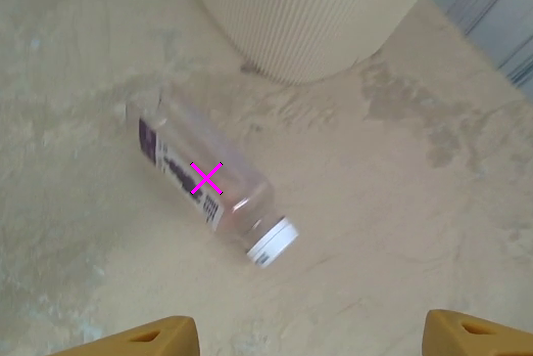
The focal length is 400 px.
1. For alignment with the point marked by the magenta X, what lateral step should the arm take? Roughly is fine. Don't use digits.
seven centimetres to the left
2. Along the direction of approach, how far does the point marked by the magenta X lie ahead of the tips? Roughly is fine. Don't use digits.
nineteen centimetres
